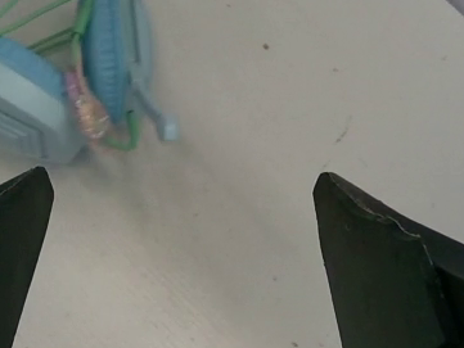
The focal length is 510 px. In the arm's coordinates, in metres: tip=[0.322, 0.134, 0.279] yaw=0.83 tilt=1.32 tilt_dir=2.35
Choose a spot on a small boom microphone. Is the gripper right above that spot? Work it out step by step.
Small boom microphone: at (154, 114)
Going straight down, the gripper lands at: (121, 290)
Gap right in the image ≈ 0.011 m
Gap up in the image ≈ 0.117 m
Image right, in the arm's axes = (cos(yaw), sin(yaw)) = (cos(0.83), sin(0.83)) = (0.675, 0.738)
Image up, in the arm's axes = (-sin(yaw), cos(yaw)) = (-0.738, 0.675)
Move = gap right × image right + gap up × image up = 0.011 × (0.675, 0.738) + 0.117 × (-0.738, 0.675) = (-0.079, 0.087) m
Target = tip + move = (0.322, 0.134) + (-0.079, 0.087) = (0.243, 0.221) m
Distance to move = √((-0.079)² + 0.087²) = 0.118 m
Lined up (within 0.02 m)? 0.118 ≥ 0.02, so no
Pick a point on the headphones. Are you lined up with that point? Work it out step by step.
Headphones: at (25, 69)
Going straight down, the gripper lands at: (121, 290)
Gap right in the image ≈ -0.079 m
Gap up in the image ≈ 0.125 m
Image right, in the arm's axes = (cos(yaw), sin(yaw)) = (cos(0.83), sin(0.83)) = (0.675, 0.738)
Image up, in the arm's axes = (-sin(yaw), cos(yaw)) = (-0.738, 0.675)
Move = gap right × image right + gap up × image up = -0.079 × (0.675, 0.738) + 0.125 × (-0.738, 0.675) = (-0.146, 0.026) m
Target = tip + move = (0.322, 0.134) + (-0.146, 0.026) = (0.176, 0.160) m
Distance to move = √((-0.146)² + 0.026²) = 0.148 m
Lined up (within 0.02 m)? 0.148 ≥ 0.02, so no
